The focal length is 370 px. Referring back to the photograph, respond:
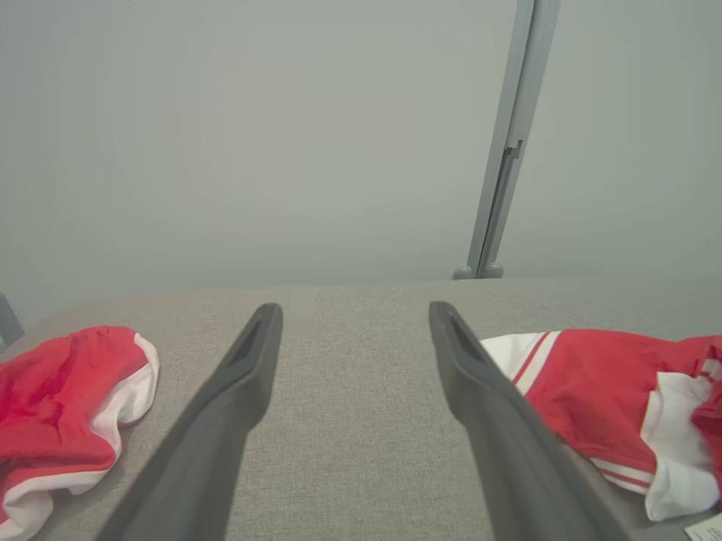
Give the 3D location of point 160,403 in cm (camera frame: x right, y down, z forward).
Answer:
(-16.1, 10.7, 30.2)

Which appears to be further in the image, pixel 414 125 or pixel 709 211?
pixel 709 211

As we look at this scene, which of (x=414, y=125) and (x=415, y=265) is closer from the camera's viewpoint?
(x=414, y=125)

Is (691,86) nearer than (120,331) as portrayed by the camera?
No

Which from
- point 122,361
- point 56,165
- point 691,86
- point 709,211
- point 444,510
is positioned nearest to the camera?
point 444,510

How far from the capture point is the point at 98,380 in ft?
0.92

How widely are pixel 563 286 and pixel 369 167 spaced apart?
0.37m

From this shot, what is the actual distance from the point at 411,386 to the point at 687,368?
0.21 meters

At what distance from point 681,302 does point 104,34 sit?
864mm

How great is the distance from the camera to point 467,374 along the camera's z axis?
0.269 ft

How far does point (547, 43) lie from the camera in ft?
2.02

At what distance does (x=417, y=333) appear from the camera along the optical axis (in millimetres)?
387

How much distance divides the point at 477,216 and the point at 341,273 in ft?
0.98

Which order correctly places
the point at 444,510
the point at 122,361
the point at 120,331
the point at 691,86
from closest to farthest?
1. the point at 444,510
2. the point at 122,361
3. the point at 120,331
4. the point at 691,86

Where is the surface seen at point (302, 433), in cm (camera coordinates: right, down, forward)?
(-4.3, 12.1, 27.9)

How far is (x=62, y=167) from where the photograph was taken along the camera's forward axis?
1.933ft

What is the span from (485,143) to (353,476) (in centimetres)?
61.6

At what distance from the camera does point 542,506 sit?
2.22 inches

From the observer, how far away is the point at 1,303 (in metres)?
0.68

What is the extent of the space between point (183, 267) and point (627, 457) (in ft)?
2.32

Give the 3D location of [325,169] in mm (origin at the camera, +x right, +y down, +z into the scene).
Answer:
(-63, -180, 663)

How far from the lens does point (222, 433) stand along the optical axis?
0.226ft

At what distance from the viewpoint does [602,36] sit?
61.7 centimetres
